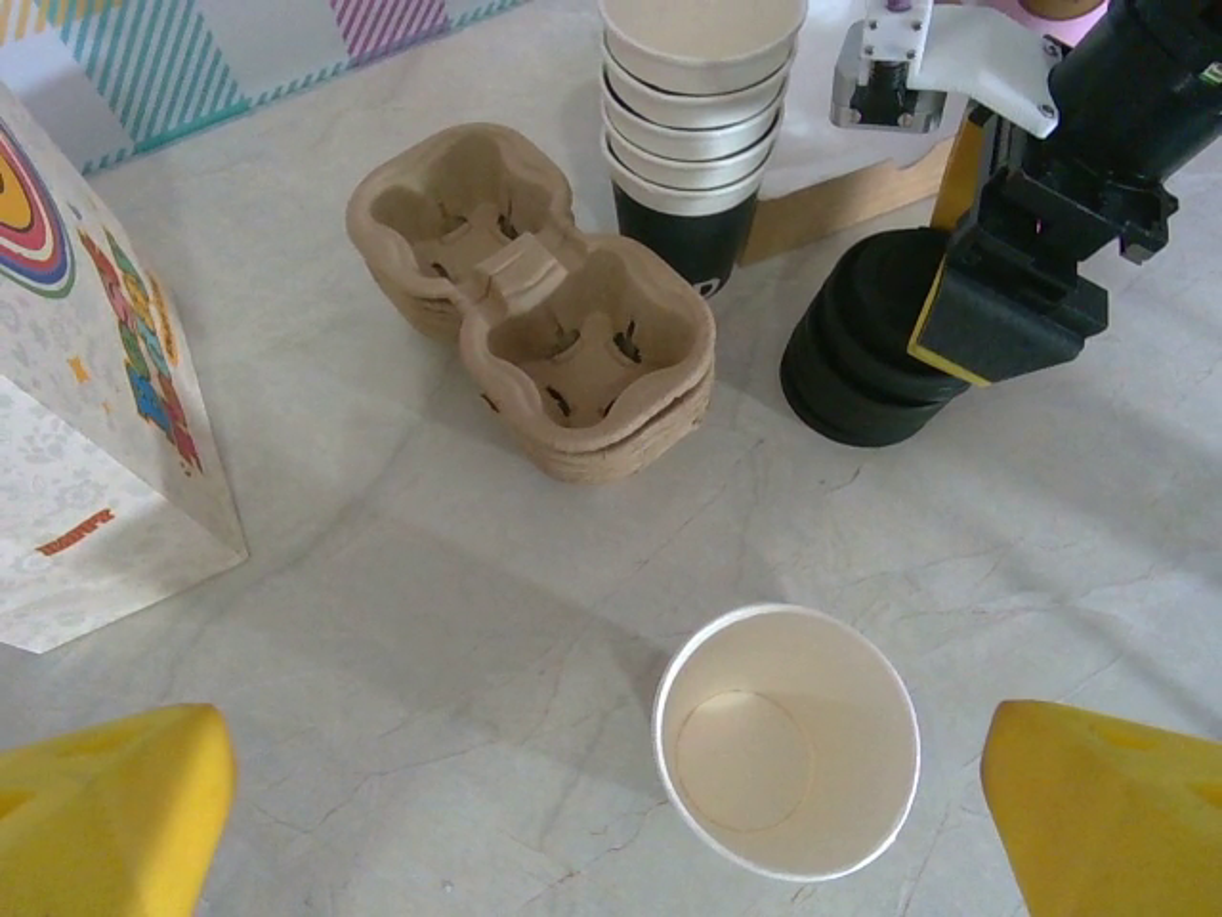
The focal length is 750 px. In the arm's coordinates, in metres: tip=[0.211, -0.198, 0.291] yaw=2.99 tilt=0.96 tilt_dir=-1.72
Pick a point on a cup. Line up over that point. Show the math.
Cup: at (697, 230)
Spot straight below the gripper: (609, 838)
Gap right in the image ≈ 0.049 m
Gap up in the image ≈ 0.277 m
Image right, in the arm's axes = (cos(yaw), sin(yaw)) = (cos(2.99), sin(2.99)) = (-0.989, 0.151)
Image up, in the arm's axes = (-sin(yaw), cos(yaw)) = (-0.151, -0.989)
Move = gap right × image right + gap up × image up = 0.049 × (-0.989, 0.151) + 0.277 × (-0.151, -0.989) = (-0.090, -0.267) m
New position = tip + move = (0.211, -0.198) + (-0.090, -0.267) = (0.121, -0.465) m
Distance to move = √((-0.090)² + (-0.267)²) = 0.282 m
Already lined up (within 0.02 m)? 0.282 ≥ 0.02, so no
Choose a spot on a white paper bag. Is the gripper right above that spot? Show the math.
White paper bag: at (117, 505)
Spot straight below the gripper: (609, 838)
Gap right in the image ≈ -0.203 m
Gap up in the image ≈ 0.121 m
Image right, in the arm's axes = (cos(yaw), sin(yaw)) = (cos(2.99), sin(2.99)) = (-0.989, 0.151)
Image up, in the arm's axes = (-sin(yaw), cos(yaw)) = (-0.151, -0.989)
Move = gap right × image right + gap up × image up = -0.203 × (-0.989, 0.151) + 0.121 × (-0.151, -0.989) = (0.182, -0.150) m
New position = tip + move = (0.211, -0.198) + (0.182, -0.150) = (0.393, -0.348) m
Distance to move = √(0.182² + (-0.150)²) = 0.236 m
Lined up (within 0.02 m)? 0.236 ≥ 0.02, so no
